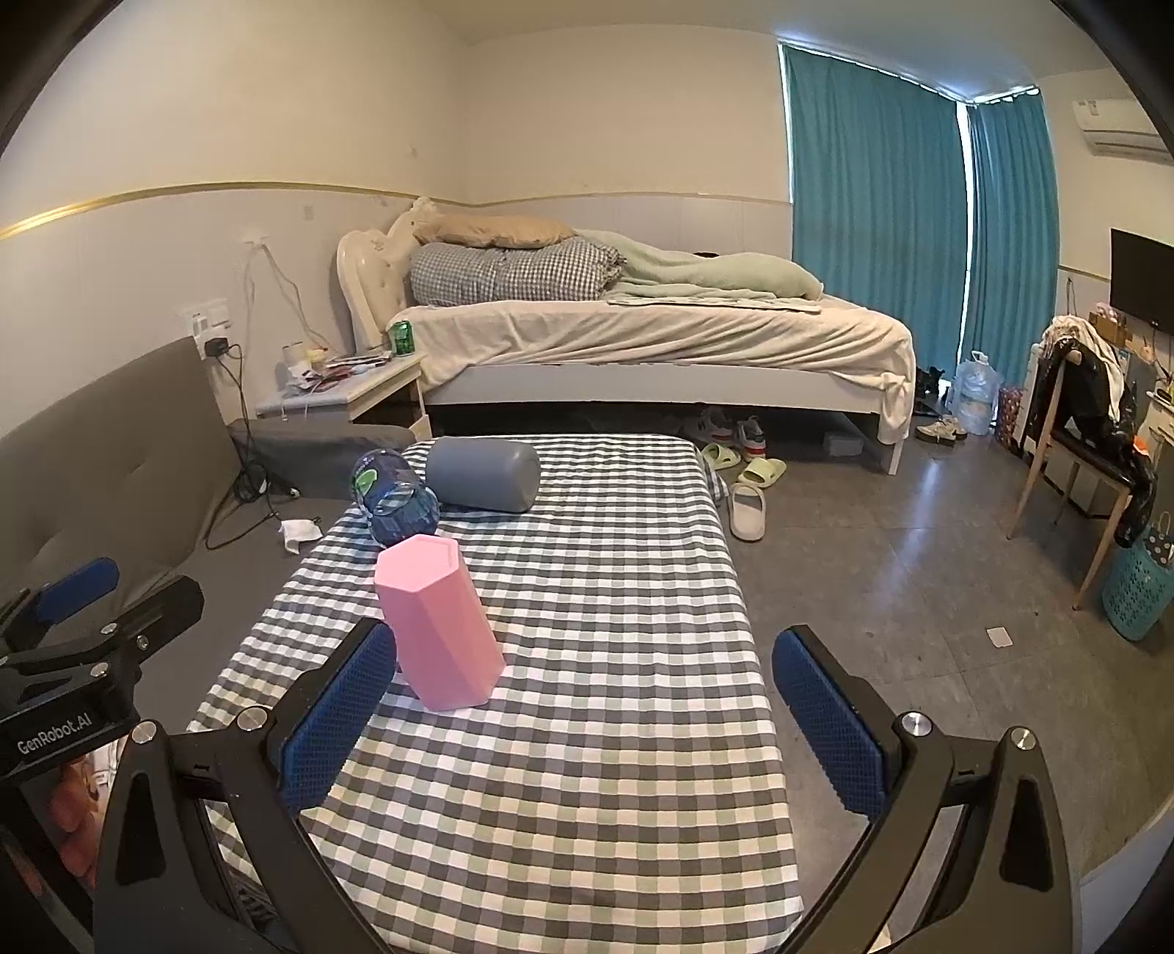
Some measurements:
### Determine whether the grey cylinder at (467, 472) is wider than 0.1 m. Write 1 for yes and 0 for no.
0

### how long is the grey cylinder at (467, 472)
Report lengths in m.
Estimated 0.115 m.

### How far away does the pink hexagonal cup at (446, 643) sit from the point where this was shot in m?
It's about 0.227 m away.

